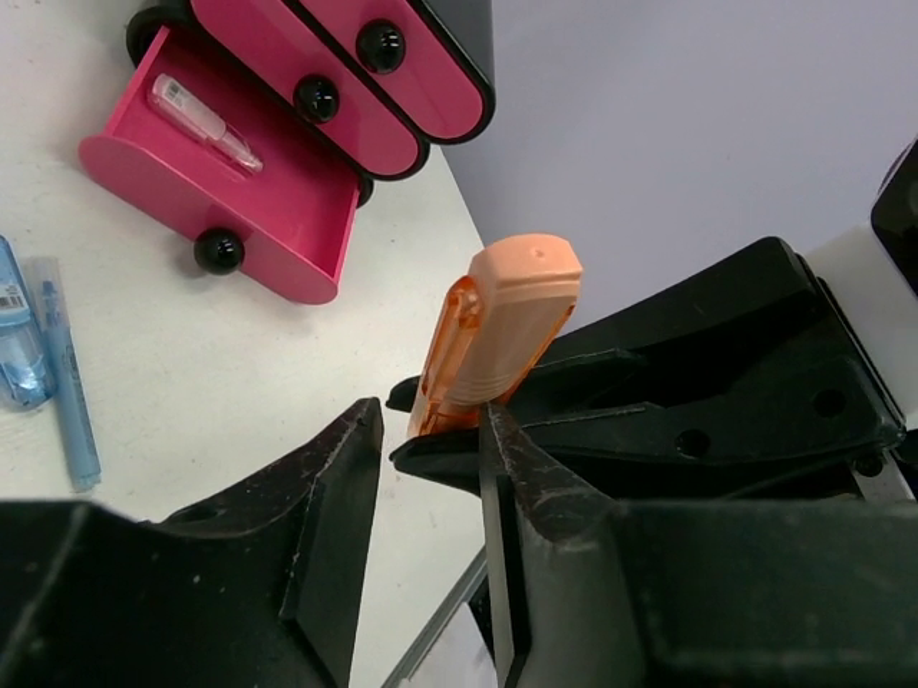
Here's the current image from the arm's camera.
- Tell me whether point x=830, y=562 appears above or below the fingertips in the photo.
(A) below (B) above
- (A) below
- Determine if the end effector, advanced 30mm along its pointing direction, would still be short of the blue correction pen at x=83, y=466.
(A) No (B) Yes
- (B) Yes
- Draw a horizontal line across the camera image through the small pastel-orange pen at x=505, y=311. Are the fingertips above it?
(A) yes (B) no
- (B) no
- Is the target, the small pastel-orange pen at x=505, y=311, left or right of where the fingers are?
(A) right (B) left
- (A) right
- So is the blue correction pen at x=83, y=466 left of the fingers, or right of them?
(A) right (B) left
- (B) left
